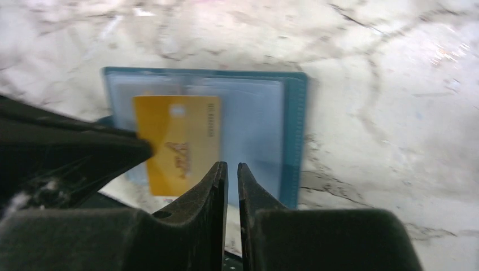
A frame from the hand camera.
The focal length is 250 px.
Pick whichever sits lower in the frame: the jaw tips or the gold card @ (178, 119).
The jaw tips
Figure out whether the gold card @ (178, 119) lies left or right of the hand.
Left
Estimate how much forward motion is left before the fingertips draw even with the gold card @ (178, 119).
Approximately 2.9 centimetres
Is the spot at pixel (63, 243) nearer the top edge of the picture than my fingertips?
No
